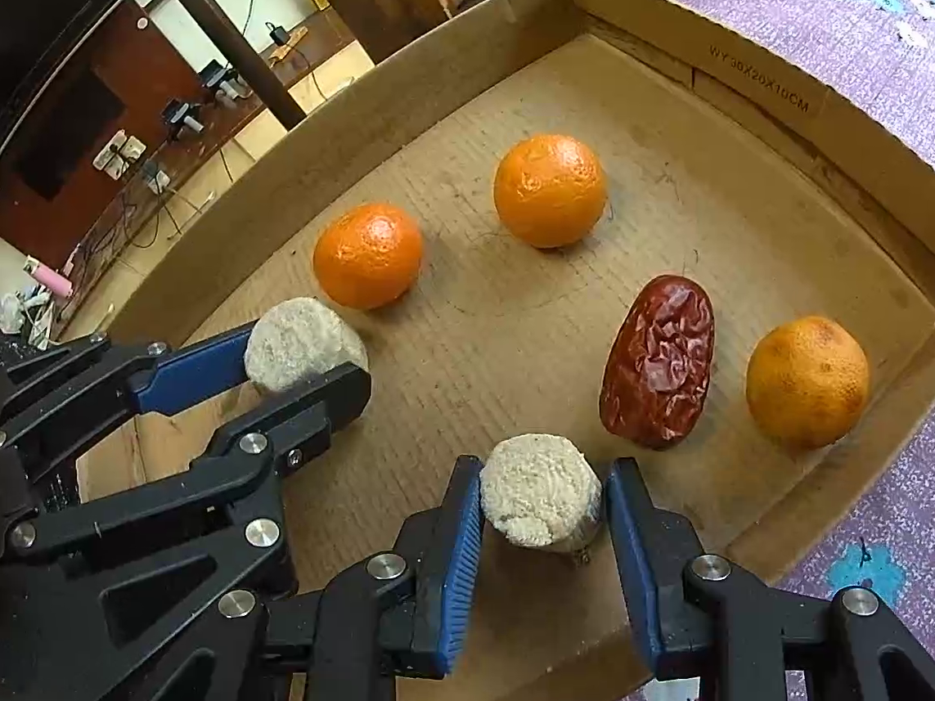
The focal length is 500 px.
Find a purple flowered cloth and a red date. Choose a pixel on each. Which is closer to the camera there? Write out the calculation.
Purple flowered cloth: pixel (918, 36), depth ≈ 17.4 cm
Red date: pixel (659, 364), depth ≈ 11.5 cm
Depths: 11.5 < 17.4
Closer: red date
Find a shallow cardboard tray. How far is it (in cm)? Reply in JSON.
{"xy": [750, 180], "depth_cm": 15.7}
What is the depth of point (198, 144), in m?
1.24
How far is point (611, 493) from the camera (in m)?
0.11
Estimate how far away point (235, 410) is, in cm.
17.0
